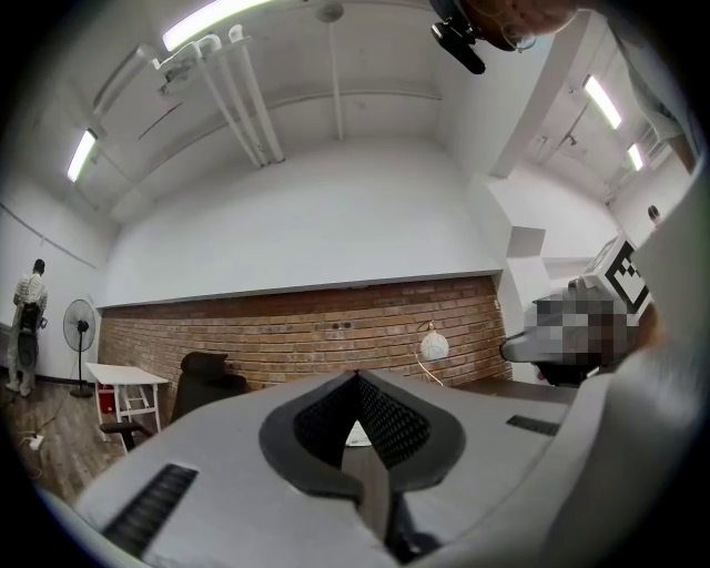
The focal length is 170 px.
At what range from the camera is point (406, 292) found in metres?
1.044

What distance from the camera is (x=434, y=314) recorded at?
0.986 metres

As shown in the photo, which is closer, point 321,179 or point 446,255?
point 446,255

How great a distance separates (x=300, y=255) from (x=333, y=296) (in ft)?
1.089

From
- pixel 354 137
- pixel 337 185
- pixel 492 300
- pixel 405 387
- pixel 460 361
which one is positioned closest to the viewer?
pixel 405 387

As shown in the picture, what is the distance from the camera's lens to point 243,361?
0.916 metres

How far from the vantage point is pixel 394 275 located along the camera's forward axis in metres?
0.933

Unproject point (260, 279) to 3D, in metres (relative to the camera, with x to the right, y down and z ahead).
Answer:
(-0.599, -0.038, 0.957)

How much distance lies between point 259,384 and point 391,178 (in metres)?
1.792

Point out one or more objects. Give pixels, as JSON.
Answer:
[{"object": "white pack", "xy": [358, 434]}]

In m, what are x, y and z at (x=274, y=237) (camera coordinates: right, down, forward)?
(-0.560, -0.323, 1.056)

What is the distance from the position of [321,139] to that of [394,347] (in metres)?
2.171

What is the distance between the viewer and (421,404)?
0.183 feet

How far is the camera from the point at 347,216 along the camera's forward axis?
1.091 meters

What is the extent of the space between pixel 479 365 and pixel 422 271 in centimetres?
71.4

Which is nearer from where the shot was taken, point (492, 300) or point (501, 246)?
point (501, 246)

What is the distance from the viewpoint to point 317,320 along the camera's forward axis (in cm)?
100.3

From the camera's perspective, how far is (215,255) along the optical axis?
3.410ft
